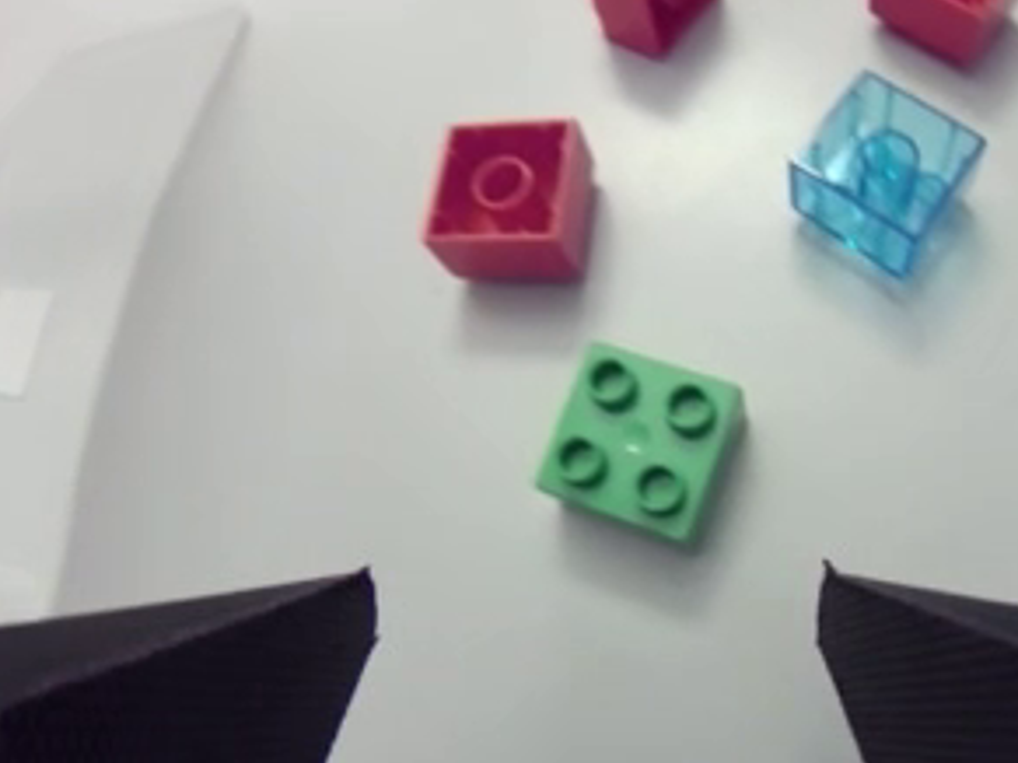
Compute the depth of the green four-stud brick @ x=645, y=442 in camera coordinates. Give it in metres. 0.152
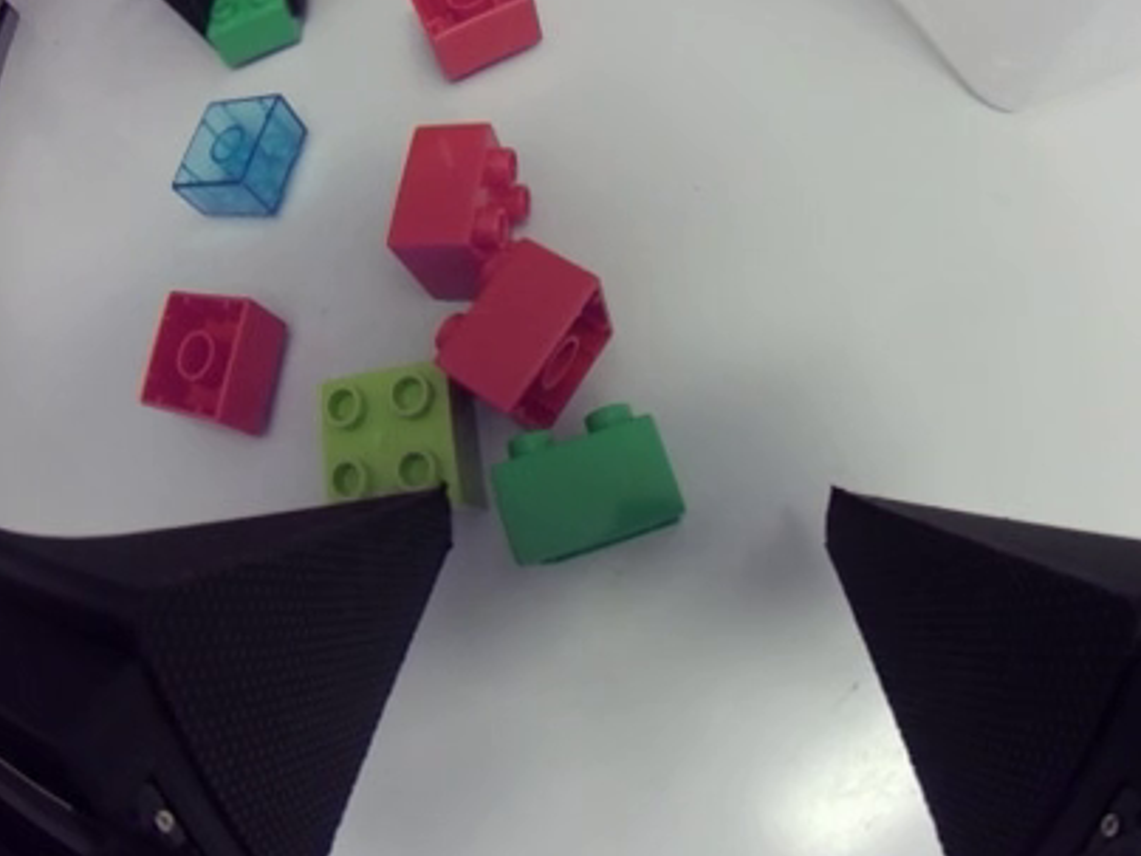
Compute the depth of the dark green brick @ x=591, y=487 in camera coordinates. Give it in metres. 0.114
